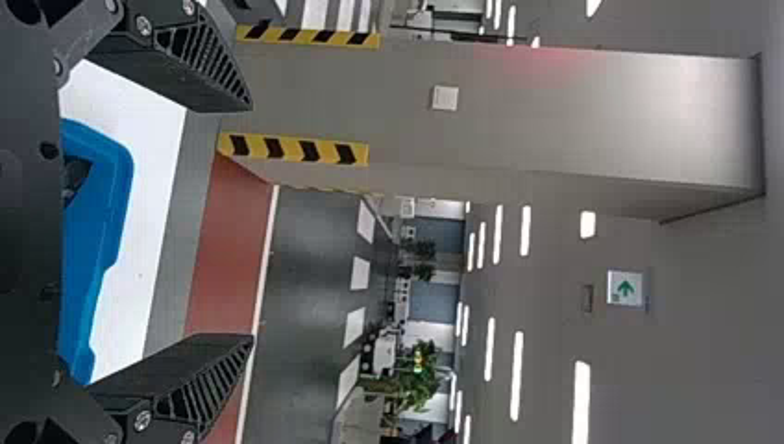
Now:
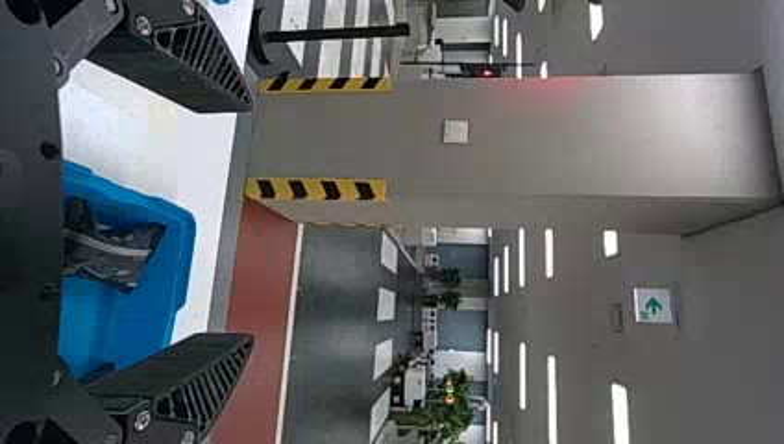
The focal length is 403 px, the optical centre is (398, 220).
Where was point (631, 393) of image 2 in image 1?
[594, 371]
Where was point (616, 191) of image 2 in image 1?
[604, 171]
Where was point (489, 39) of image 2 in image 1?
[481, 10]
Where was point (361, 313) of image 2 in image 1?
[334, 281]
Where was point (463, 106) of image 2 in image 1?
[455, 71]
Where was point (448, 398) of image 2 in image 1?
[416, 367]
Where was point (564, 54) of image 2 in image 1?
[558, 29]
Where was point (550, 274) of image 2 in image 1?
[524, 252]
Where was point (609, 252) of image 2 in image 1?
[585, 234]
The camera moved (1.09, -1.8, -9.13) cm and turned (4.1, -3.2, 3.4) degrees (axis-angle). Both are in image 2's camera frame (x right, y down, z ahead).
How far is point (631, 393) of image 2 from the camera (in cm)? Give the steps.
In image 1: (594, 371)
Lens distortion: small
With the camera's turn undone = (594, 371) rotated by (-4.1, 3.2, -3.4) degrees = (639, 397)
Parallax in x = 639 - 631 = 8 px, too small to triangulate
Estimated depth ≈ 331.7 cm
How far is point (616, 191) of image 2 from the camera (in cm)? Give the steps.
In image 1: (604, 171)
Lens distortion: small
With the camera's turn undone = (604, 171) rotated by (-4.1, 3.2, -3.4) degrees = (629, 186)
Parallax in x = 629 - 616 = 13 px
Pixels from centre = 629 - 398 = 231 px
Depth = (focal length × move right - pixels from centre × move ahead) / parallax = (403 × 1.09 - 231 × (-9.13)) / 13 = (439.27 - (-2109.03)) / 13 = 2548.3 / 13 = 196.0 cm
